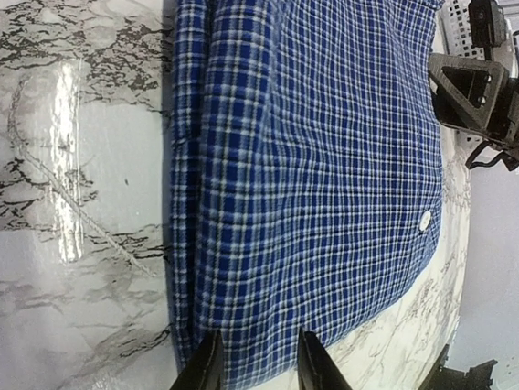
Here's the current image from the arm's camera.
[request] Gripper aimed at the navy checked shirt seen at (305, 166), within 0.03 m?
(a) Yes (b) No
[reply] (b) No
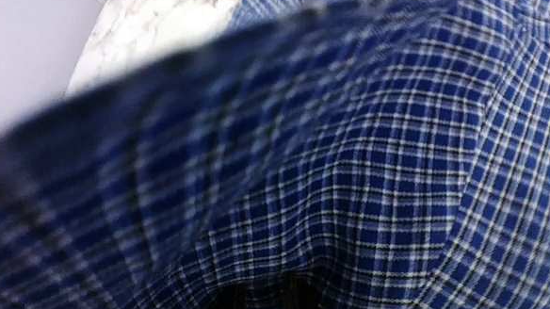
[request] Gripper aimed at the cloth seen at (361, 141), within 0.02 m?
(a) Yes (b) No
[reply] (b) No
